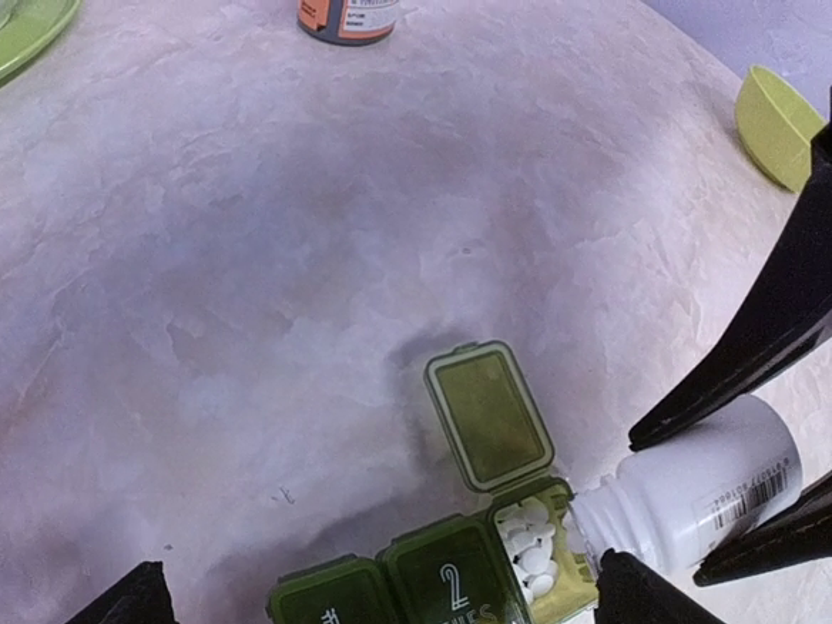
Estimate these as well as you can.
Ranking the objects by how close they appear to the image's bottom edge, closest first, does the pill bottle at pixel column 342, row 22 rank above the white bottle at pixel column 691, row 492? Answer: no
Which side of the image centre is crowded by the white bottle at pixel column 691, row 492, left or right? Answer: right
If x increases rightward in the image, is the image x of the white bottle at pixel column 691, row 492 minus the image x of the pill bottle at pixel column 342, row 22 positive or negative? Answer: positive
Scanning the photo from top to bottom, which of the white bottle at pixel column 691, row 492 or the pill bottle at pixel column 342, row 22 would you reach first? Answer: the pill bottle
